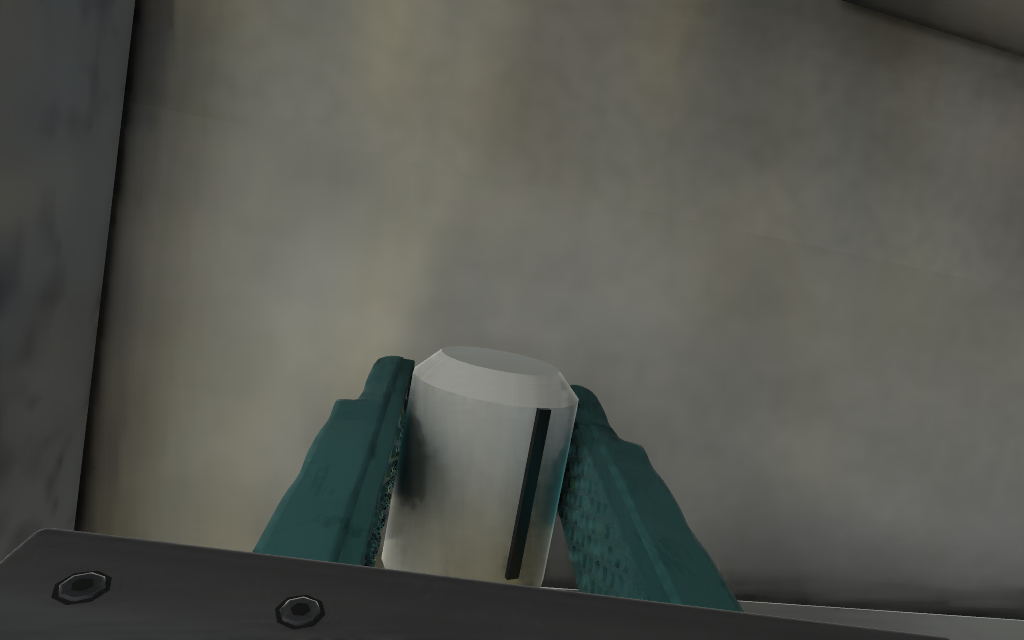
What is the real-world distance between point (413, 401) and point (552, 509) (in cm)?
4.2

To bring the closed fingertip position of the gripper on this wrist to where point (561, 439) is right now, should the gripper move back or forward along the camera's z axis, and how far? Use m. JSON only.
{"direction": "back", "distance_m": 0.040}

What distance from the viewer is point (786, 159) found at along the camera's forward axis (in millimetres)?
258

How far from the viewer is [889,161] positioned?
268mm

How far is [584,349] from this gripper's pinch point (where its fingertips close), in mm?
81

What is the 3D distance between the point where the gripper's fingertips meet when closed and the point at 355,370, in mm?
74

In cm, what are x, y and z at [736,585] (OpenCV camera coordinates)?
(10.3, 12.2, 28.2)

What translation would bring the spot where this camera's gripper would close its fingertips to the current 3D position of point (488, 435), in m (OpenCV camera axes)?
(0.004, -0.001, -0.049)

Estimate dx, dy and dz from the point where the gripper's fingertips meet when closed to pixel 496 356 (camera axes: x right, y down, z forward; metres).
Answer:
(0.005, -0.017, -0.026)

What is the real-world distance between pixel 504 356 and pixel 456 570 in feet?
0.173

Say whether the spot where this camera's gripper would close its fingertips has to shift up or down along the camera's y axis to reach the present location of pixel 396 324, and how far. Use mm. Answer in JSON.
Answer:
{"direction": "up", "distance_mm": 25}

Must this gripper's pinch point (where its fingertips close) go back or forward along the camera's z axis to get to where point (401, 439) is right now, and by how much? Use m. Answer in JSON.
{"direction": "back", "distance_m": 0.030}

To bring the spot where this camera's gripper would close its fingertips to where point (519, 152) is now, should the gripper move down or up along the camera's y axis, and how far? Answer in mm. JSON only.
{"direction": "up", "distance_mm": 91}

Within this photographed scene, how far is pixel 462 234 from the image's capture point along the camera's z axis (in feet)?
0.778

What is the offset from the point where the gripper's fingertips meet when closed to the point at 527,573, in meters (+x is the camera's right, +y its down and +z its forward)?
(0.013, 0.033, -0.039)

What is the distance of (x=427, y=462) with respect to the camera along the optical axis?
13.9 cm

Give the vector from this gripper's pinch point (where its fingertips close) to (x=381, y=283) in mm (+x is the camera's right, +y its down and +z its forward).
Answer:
(-40, -40, 50)

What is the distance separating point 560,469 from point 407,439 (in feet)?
0.122

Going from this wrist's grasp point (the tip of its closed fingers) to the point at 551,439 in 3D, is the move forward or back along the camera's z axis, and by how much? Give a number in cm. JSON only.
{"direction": "back", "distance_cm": 4.3}

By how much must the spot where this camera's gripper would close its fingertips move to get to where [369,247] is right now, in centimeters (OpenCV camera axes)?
(-4.4, -5.4, 4.7)
